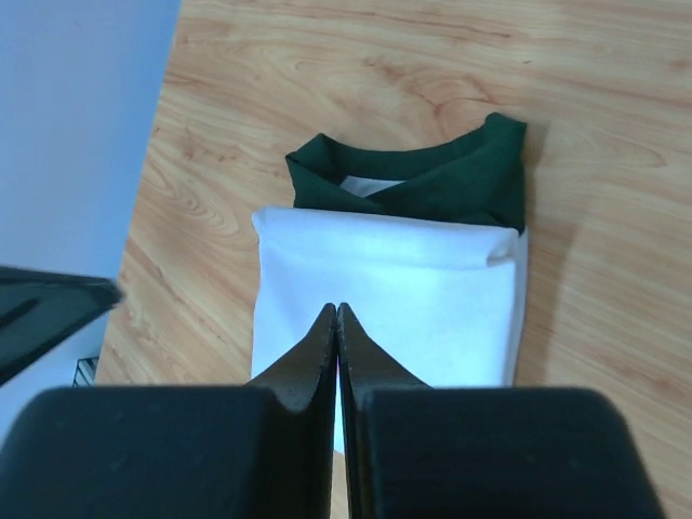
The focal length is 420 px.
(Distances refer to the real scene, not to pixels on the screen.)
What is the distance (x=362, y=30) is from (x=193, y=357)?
407mm

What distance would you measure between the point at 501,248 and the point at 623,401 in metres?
0.12

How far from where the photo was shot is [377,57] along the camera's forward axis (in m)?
0.35

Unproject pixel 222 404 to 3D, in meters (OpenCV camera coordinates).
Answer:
(-0.009, 0.012, 0.033)

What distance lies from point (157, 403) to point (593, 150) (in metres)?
0.28

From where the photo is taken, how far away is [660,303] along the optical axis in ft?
0.76

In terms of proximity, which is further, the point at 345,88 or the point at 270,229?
the point at 345,88

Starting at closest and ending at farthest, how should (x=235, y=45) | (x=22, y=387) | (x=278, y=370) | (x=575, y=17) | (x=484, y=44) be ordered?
(x=278, y=370) < (x=575, y=17) < (x=484, y=44) < (x=235, y=45) < (x=22, y=387)

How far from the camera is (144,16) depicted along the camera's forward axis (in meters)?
0.56

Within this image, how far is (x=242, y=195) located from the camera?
45.7 centimetres

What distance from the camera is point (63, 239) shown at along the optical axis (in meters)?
0.61

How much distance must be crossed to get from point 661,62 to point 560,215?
97mm

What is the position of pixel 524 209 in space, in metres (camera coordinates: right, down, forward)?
(0.118, -0.031, 0.267)

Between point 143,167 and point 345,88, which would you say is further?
point 143,167

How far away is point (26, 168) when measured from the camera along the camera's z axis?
1.780 feet

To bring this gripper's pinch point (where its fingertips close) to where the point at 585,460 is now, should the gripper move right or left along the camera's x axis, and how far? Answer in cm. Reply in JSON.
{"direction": "right", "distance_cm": 1.9}

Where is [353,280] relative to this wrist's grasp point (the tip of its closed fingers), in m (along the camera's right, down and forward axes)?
(0.010, -0.004, 0.157)

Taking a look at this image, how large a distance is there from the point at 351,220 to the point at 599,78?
0.17 meters

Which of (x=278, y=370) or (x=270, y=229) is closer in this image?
(x=278, y=370)

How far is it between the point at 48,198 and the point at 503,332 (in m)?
0.61

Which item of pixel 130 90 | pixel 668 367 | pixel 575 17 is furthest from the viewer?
pixel 130 90

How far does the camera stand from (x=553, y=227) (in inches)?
10.41

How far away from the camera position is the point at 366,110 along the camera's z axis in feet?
1.17

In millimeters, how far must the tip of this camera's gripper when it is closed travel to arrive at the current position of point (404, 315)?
140

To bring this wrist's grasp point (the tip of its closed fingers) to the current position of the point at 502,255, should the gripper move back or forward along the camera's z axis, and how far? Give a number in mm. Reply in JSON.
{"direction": "forward", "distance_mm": 83}

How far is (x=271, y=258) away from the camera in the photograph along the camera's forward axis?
1.156 feet

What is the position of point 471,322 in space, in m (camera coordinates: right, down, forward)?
(0.079, 0.040, 0.254)
